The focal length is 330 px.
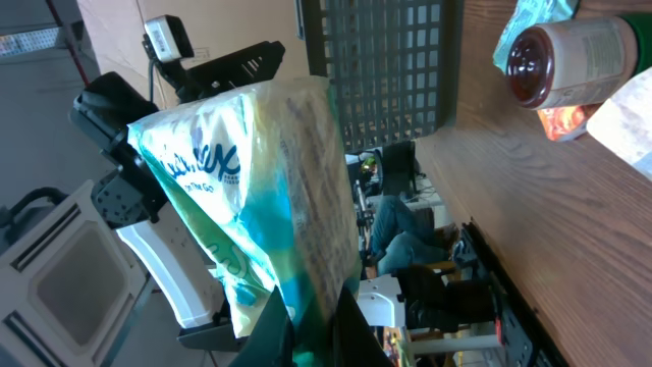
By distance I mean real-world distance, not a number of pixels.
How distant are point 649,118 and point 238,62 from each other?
359 mm

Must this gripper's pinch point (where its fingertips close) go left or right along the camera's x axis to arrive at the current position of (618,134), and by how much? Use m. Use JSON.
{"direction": "right", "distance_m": 0.209}

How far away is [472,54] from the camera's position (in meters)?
0.547

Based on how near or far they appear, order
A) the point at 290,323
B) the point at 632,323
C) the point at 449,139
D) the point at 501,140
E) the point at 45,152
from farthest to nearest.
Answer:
the point at 45,152, the point at 449,139, the point at 501,140, the point at 632,323, the point at 290,323

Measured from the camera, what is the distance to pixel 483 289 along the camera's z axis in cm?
49.0

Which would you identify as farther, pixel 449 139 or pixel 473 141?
pixel 449 139

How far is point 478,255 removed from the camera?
53.1 cm

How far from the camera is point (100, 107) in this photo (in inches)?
13.46

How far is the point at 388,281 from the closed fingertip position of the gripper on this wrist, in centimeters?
42.3

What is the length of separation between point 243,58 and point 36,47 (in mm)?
3663

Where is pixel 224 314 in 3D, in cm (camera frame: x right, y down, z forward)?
(-14.7, 19.8, 49.2)

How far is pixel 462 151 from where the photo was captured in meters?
0.622

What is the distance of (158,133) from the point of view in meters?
0.081

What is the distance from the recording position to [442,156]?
0.728 m

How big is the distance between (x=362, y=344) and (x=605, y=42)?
0.926ft

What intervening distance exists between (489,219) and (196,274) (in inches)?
17.95

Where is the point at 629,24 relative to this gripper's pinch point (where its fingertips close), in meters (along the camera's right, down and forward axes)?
(0.219, -0.147, 0.140)

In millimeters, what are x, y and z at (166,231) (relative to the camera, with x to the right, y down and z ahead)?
(-202, 64, 425)

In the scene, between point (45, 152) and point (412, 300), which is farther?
point (45, 152)

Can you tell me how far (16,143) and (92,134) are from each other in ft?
10.833

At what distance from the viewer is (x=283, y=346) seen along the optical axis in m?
0.064

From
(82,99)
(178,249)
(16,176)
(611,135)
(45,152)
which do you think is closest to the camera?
(611,135)

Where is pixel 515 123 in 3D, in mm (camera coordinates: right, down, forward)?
(254, -77, 433)

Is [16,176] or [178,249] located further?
[16,176]

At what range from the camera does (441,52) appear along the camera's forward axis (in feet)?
1.906

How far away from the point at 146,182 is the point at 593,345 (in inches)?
20.11

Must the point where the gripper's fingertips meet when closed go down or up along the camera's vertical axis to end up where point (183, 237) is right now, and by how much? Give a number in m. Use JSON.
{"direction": "down", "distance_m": 0.040}
